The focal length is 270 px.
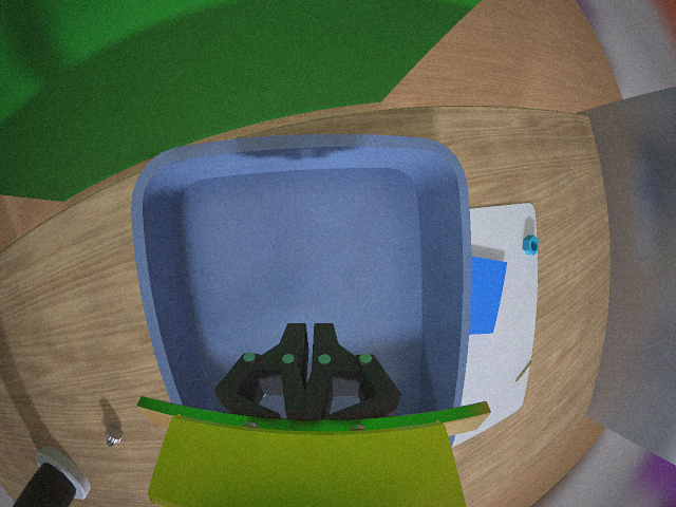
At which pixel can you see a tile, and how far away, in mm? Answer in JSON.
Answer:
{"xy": [486, 294], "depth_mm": 236}

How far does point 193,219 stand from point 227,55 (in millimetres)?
530

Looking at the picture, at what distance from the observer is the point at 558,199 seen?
0.266 meters

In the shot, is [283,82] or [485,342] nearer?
[485,342]

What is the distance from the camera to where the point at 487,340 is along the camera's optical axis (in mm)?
250

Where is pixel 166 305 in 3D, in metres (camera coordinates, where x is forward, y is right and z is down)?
(0.141, -0.104, 0.032)

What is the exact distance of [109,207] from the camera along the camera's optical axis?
0.162 metres

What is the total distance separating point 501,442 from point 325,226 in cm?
40.4

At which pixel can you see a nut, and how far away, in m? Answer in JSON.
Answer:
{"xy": [533, 244], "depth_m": 0.249}

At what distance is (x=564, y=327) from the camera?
29.2 cm

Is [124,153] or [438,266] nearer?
[438,266]

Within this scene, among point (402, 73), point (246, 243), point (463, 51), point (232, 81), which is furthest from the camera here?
point (463, 51)

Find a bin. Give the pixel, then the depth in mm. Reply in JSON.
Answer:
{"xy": [306, 259], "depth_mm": 197}

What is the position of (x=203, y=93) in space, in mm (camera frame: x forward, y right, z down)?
(585, -364, -433)

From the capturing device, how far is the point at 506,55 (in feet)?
3.869

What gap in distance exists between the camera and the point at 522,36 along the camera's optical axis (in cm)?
121.4

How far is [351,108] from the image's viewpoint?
3.290ft

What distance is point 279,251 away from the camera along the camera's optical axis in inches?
7.58

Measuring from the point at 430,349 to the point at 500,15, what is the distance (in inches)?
90.32

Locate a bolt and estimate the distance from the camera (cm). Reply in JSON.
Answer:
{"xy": [113, 434], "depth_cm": 15.7}

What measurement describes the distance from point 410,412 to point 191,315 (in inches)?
8.63
